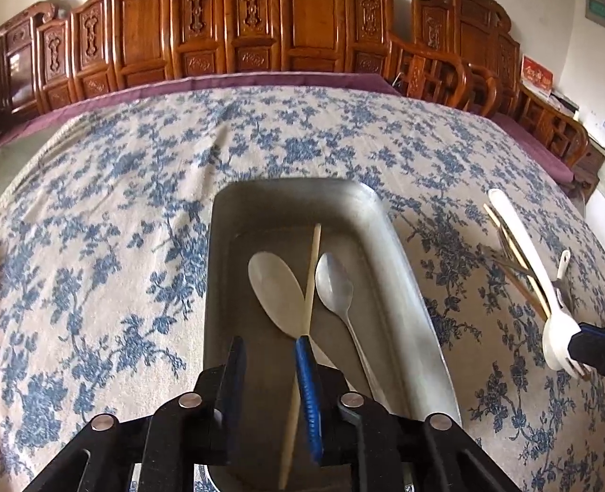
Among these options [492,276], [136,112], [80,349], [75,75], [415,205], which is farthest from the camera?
[75,75]

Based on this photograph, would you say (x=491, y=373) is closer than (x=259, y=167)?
Yes

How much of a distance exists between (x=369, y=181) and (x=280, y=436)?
272 millimetres

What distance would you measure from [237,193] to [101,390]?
17.4cm

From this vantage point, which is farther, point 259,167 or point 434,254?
point 259,167

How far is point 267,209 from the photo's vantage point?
0.232 meters

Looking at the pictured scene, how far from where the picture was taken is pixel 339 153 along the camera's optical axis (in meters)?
0.358

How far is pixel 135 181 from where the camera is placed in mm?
296

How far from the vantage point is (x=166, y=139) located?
365 millimetres

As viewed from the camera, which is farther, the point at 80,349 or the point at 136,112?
the point at 136,112

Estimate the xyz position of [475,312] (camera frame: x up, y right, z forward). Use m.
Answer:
(-0.053, 0.152, 0.216)

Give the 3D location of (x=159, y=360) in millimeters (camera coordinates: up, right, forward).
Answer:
(-75, -95, 167)

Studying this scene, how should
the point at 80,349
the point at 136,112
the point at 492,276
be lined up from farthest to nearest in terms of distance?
the point at 136,112 → the point at 492,276 → the point at 80,349

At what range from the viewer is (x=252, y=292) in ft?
0.680

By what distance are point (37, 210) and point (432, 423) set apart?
1.418 ft

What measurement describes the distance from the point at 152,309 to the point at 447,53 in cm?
96.2

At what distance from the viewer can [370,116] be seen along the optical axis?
1.523 feet

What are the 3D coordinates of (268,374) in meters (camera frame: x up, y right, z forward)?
(-0.080, -0.020, 0.170)

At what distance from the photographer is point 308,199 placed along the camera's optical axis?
0.232m

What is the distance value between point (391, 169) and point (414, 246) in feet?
0.424

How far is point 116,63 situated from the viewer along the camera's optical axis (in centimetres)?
86.8

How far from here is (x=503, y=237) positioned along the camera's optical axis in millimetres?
288

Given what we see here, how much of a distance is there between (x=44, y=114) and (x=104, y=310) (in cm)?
144.7
